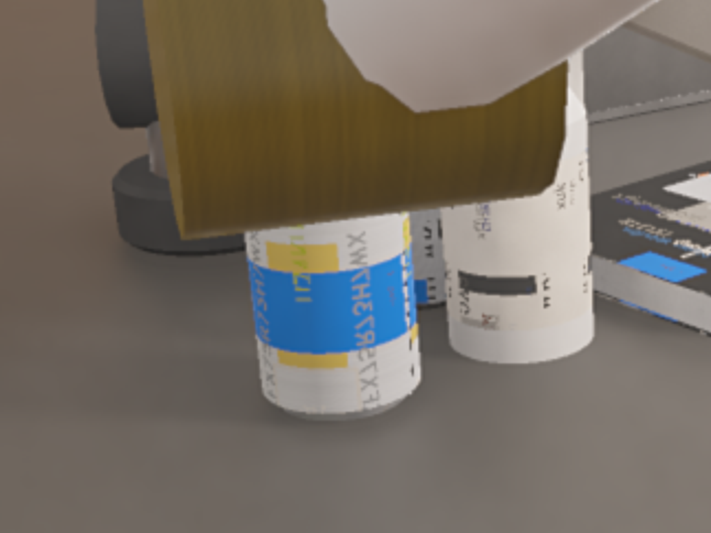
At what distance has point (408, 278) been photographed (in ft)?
2.233

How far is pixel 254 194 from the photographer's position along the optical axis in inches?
15.50

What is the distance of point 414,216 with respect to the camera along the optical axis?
2.544 feet

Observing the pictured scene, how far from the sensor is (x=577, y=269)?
72.2 cm

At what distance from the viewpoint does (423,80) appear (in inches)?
14.87

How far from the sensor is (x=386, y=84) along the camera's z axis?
381 mm

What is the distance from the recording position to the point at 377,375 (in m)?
0.675

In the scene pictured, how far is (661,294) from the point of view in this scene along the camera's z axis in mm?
758

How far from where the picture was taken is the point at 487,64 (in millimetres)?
370
